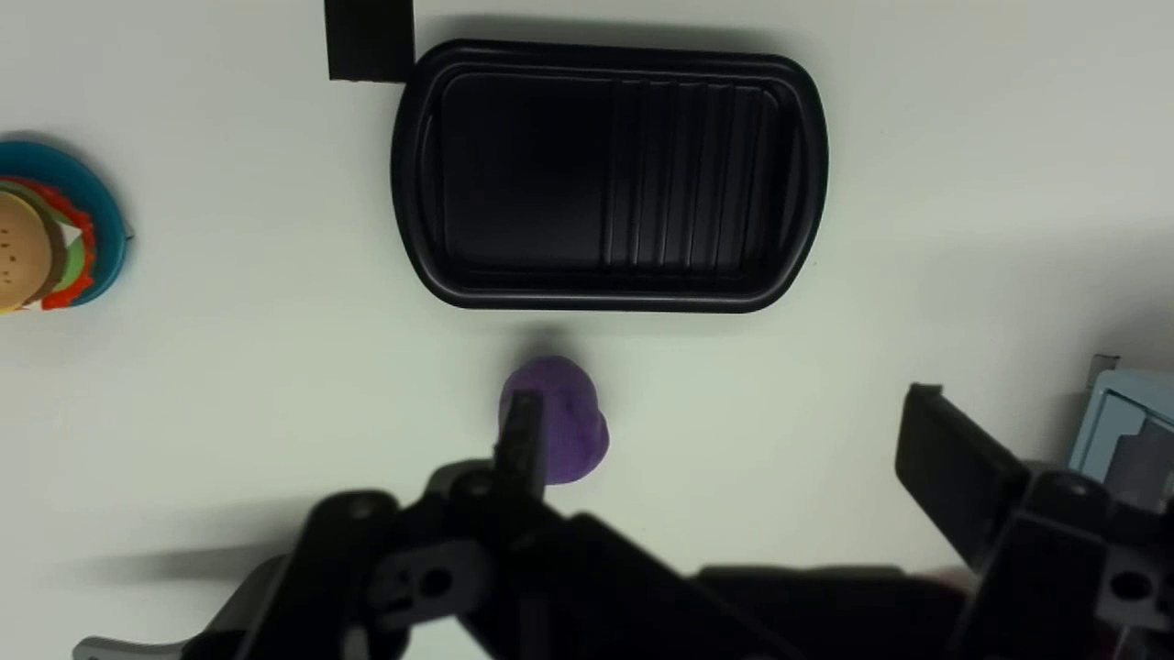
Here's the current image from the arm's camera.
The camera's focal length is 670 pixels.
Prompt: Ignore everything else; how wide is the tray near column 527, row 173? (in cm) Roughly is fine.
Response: ~15cm

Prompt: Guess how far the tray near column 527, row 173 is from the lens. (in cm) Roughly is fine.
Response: ~41cm

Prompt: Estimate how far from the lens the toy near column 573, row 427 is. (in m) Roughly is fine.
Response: ~0.40m

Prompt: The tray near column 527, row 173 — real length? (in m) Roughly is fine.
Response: ~0.25m

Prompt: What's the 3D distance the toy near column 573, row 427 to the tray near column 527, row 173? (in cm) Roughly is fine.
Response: ~16cm

